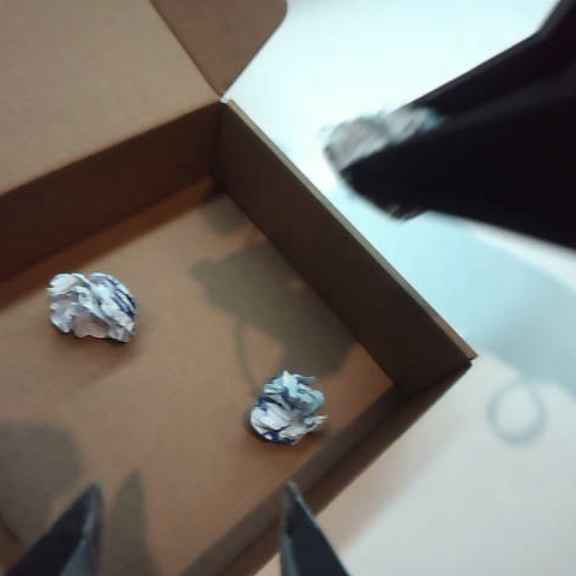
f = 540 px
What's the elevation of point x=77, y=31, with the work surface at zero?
70 millimeters
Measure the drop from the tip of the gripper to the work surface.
176 millimeters
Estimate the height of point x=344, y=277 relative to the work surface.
32 millimeters
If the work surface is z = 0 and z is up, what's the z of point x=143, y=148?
50 millimeters
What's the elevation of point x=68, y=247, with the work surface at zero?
0 millimeters
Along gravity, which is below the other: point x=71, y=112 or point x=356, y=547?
point x=356, y=547
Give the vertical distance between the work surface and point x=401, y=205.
154 millimeters
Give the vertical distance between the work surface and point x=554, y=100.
196 millimeters
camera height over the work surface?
277 millimeters
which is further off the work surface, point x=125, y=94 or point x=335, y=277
point x=125, y=94
